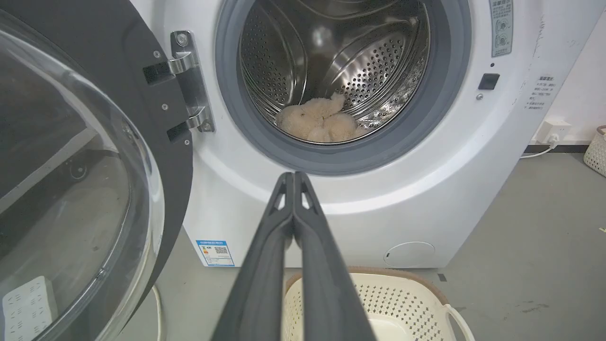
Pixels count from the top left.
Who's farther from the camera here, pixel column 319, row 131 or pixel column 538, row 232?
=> pixel column 538, row 232
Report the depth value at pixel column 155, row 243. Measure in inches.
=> about 8.7 in
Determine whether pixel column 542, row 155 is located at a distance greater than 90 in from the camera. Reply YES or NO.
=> NO
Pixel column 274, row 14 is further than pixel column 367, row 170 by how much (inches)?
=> about 7.0 in
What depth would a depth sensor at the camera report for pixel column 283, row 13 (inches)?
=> about 22.9 in
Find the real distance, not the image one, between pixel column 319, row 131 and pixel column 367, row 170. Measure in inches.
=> about 5.9 in
